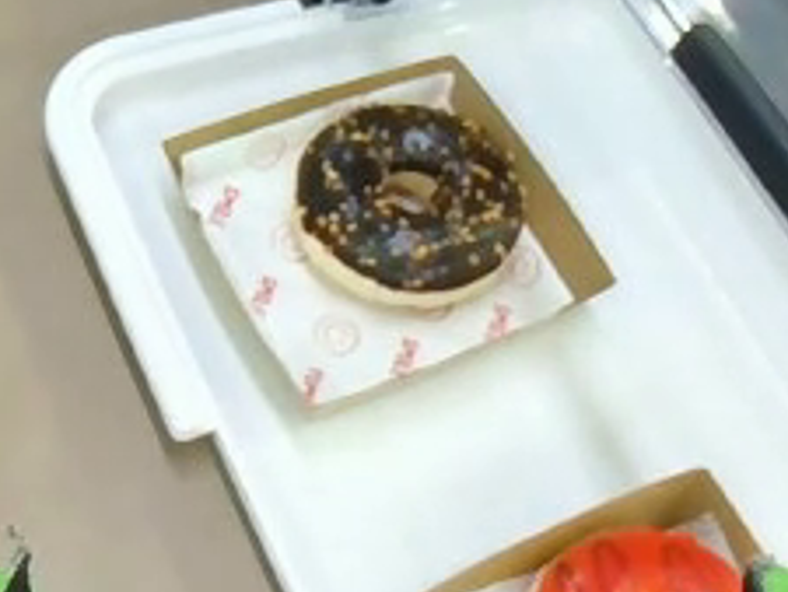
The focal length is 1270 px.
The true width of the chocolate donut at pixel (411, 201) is 0.090 meters.
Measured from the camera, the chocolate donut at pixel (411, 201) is 0.505 meters away.
